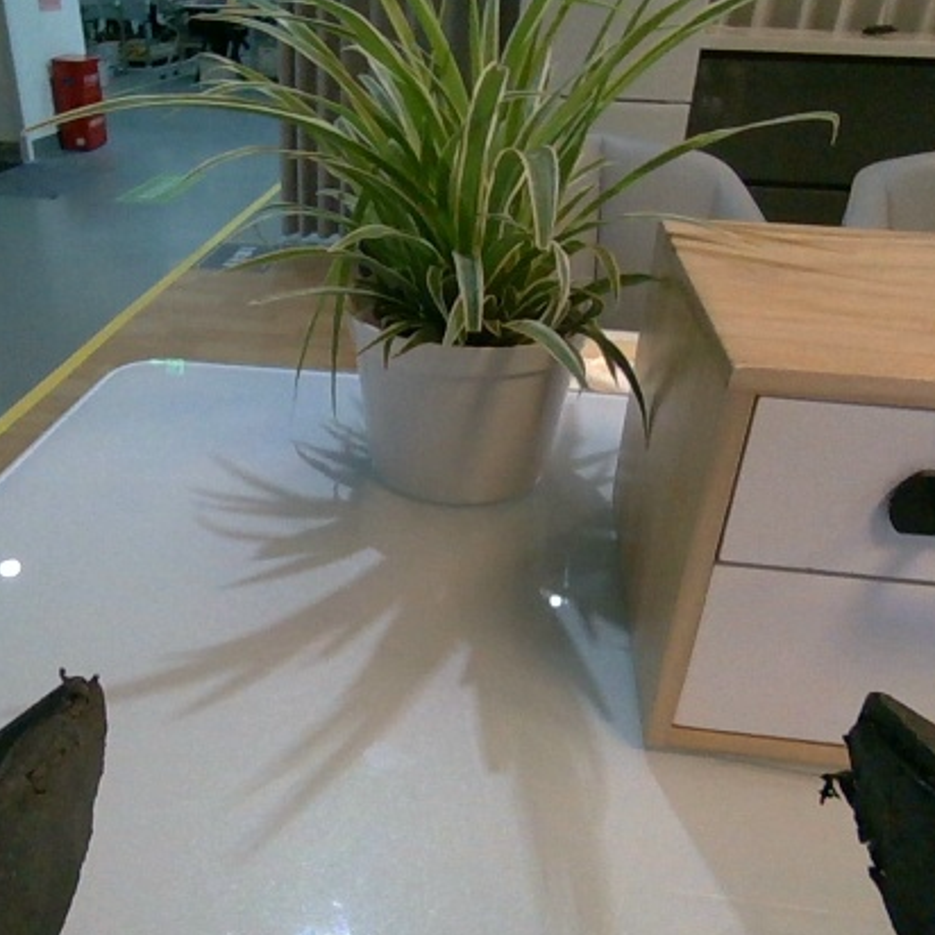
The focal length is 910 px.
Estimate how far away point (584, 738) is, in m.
0.476
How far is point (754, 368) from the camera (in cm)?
35.5
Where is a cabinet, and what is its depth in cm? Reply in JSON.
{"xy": [840, 312], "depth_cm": 41.9}
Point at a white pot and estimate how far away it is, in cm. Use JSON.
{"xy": [461, 418], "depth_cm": 62.6}
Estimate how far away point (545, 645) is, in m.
0.544
